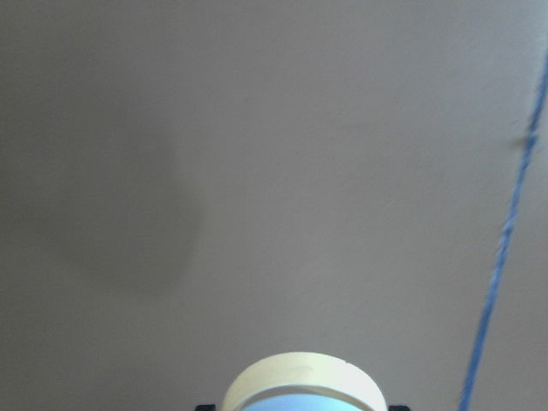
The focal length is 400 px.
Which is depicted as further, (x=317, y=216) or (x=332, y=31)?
(x=317, y=216)

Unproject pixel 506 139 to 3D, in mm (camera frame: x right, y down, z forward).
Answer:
(173, -51, 297)

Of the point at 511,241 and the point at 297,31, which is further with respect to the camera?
the point at 511,241

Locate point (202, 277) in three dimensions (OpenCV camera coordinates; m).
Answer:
(-0.048, 0.046, 0.264)

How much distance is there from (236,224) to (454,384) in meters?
0.242

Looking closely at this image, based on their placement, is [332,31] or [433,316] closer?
[332,31]

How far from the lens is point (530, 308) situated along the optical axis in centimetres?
34.3

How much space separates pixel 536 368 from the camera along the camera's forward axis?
363mm

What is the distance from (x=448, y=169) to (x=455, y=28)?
9.5cm

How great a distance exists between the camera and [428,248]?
11.87 inches

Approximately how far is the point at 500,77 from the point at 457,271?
14.8cm

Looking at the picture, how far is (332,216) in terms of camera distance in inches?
10.83

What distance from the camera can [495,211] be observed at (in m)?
0.310

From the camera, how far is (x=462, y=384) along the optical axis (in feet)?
1.137

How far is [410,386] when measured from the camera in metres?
0.330

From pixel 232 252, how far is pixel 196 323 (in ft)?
0.181

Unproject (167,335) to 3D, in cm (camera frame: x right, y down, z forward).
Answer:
(-7.2, 8.6, 26.7)

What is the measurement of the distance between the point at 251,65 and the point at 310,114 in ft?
0.155

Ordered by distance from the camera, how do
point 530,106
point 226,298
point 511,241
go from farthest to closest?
point 511,241, point 530,106, point 226,298

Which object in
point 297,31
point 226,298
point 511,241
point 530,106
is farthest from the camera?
point 511,241

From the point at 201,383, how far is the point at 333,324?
10.3cm

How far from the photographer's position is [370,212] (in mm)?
282

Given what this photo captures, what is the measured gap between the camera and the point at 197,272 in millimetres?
262
